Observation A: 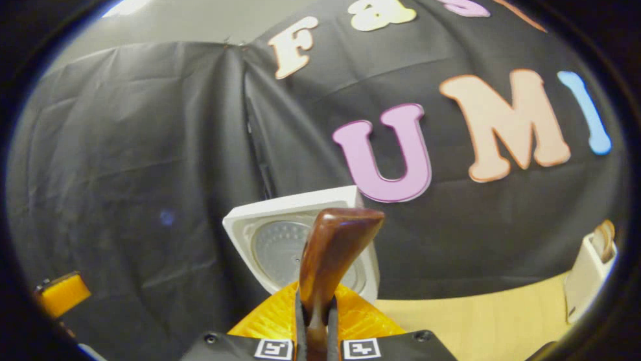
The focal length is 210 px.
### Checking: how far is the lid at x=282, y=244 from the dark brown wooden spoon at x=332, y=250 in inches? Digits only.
8.9

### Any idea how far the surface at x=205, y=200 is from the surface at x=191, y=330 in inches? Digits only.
25.5

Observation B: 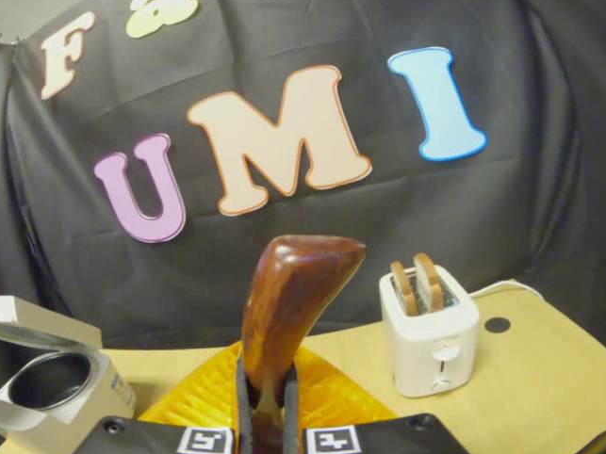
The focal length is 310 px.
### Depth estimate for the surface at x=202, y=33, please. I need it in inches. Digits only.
23.6

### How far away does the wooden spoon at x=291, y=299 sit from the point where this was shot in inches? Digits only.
3.4

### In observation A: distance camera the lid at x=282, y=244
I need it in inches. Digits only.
11.3

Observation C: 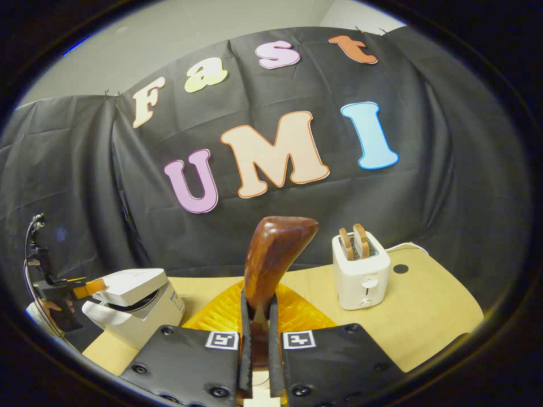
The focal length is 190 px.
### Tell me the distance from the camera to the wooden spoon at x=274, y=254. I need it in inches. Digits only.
3.4

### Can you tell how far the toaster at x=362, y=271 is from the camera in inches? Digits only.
13.4

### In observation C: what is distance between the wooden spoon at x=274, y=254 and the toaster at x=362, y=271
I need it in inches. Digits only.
13.9

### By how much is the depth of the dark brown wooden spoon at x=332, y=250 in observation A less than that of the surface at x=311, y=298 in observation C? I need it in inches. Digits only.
15.6

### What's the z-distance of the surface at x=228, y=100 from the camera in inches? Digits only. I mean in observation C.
25.6

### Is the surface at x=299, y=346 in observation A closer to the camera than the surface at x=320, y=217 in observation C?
Yes

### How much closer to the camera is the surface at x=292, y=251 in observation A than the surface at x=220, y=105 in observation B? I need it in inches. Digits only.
14.0

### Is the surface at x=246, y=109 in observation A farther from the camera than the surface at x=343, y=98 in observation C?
Yes

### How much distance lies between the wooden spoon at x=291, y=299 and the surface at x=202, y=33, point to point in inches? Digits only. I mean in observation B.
32.3

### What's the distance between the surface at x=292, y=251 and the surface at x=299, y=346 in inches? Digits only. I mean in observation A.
9.1

